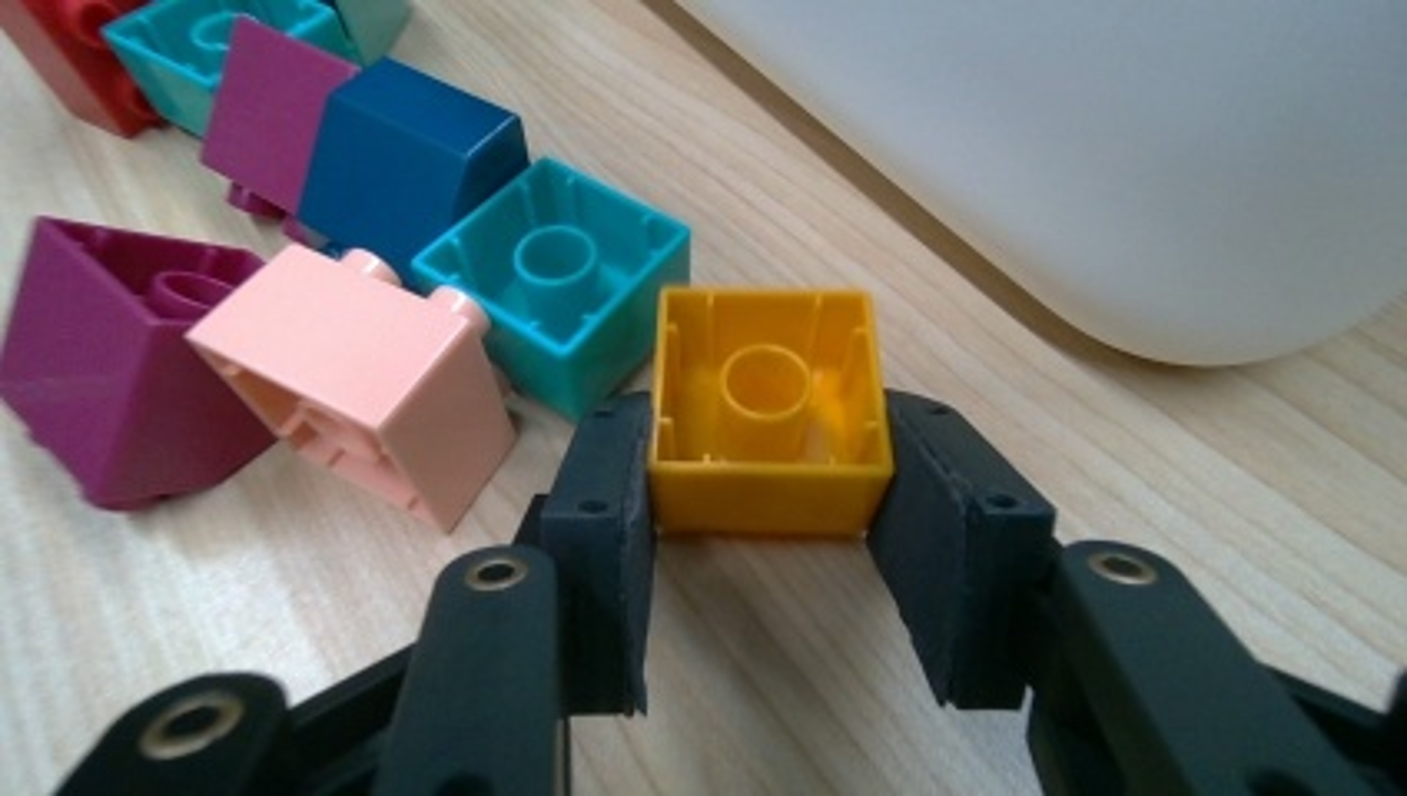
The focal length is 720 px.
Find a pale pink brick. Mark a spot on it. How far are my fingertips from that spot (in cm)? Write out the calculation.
Where the fingertips would meet: pixel (759, 440), depth ≈ 11.2 cm
Pale pink brick: pixel (356, 376), depth ≈ 9.0 cm
Forward = object depth - fingertip depth = 9.0 - 11.2 = -2.2 cm
Right of the fingertips ≈ -5.2 cm
Down from the fingertips ≈ -0.9 cm
Total distance = √(forward² + right² + down²) = √((-2.2)² + (-5.2)² + (-0.9)²) = 5.7 cm
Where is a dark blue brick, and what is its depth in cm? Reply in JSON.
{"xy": [406, 157], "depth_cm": 11.6}
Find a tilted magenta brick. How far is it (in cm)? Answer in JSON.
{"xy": [114, 356], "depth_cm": 9.8}
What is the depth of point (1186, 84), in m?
0.088
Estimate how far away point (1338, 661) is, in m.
0.104
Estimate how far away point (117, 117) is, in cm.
15.4
